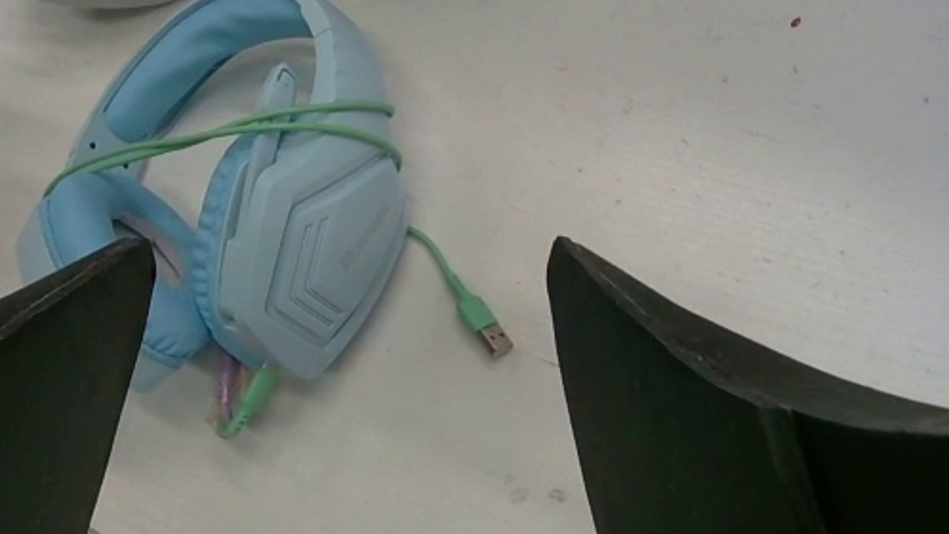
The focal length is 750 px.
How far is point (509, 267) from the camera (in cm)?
35.0
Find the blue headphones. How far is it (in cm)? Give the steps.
Location: (288, 260)
Edges: (143, 353), (350, 21)
Size in the image = √((350 − 143)² + (353 − 21)²) = 391 px
Real size ≈ 16.9 cm
Distance from the camera = focal length × real size / size in the image = 750 × 16.9 / 391 = 32.4 cm
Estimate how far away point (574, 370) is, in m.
0.133
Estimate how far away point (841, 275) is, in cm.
30.7
